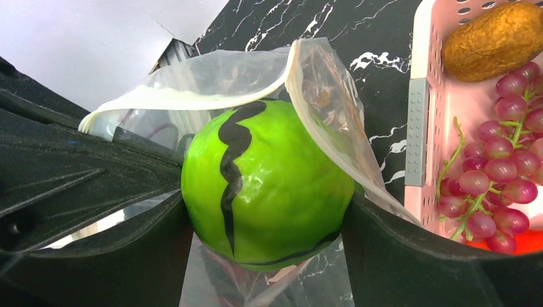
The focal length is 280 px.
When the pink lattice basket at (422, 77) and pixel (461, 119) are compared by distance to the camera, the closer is the pink lattice basket at (422, 77).
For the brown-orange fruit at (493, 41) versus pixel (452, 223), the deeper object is pixel (452, 223).
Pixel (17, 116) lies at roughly 0.098m from the camera.
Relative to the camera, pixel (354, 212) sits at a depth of 0.118m.
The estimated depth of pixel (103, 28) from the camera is 0.454m.
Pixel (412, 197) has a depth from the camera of 0.198m.
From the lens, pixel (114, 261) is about 0.068m away.
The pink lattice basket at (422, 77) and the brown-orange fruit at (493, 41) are 0.052m apart.
